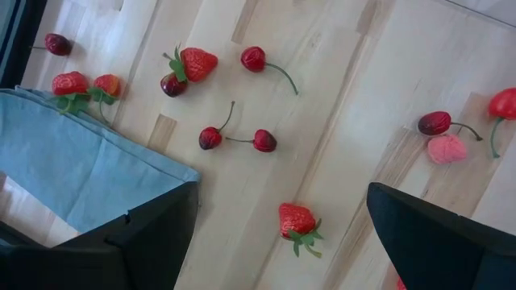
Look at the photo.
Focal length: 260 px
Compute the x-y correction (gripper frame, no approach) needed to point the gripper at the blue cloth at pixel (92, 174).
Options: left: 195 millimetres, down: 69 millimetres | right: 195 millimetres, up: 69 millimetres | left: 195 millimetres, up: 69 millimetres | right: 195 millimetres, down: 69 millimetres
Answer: left: 195 millimetres, down: 69 millimetres
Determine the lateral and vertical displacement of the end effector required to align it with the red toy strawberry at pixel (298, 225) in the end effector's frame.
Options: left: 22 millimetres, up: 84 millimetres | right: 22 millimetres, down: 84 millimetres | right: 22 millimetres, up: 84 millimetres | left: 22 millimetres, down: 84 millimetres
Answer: right: 22 millimetres, down: 84 millimetres
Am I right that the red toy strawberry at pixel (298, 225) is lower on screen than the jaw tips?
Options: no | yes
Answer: yes
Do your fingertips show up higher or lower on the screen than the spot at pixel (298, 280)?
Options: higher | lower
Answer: higher
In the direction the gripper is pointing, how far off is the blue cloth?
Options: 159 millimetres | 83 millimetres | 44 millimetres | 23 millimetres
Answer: 159 millimetres
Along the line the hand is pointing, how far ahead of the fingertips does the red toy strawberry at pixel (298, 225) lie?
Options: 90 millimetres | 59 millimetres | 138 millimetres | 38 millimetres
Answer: 90 millimetres
